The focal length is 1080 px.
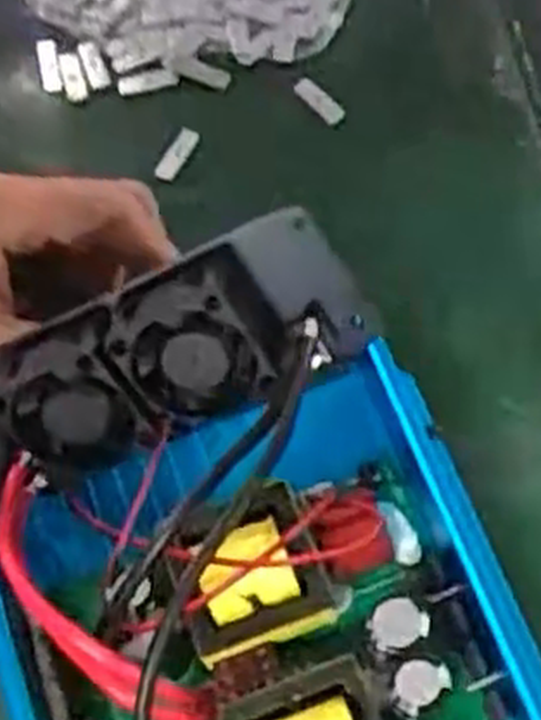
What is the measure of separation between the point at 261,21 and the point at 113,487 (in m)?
0.216

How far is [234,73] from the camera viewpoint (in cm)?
46.3

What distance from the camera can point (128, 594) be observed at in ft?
1.088

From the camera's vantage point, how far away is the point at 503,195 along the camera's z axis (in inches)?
16.97

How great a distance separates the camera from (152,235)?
1.215ft

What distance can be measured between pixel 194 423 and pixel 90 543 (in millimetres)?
67

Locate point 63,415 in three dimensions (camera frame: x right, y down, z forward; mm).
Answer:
(-63, 18, 342)

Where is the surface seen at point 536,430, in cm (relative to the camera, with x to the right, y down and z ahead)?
(9.8, 2.6, 39.1)

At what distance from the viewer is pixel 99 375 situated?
329mm

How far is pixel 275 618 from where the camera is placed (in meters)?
0.327

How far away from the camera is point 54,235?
0.369 m

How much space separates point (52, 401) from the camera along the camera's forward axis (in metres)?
0.336

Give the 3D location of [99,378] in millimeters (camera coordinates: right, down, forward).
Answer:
(-50, 7, 335)

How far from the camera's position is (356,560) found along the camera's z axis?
1.152 feet
